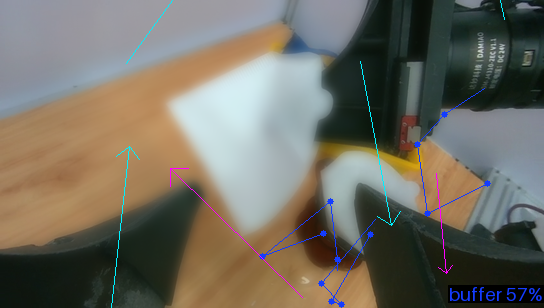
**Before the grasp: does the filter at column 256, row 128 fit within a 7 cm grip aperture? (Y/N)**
N

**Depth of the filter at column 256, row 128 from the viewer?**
approx. 19.8 cm

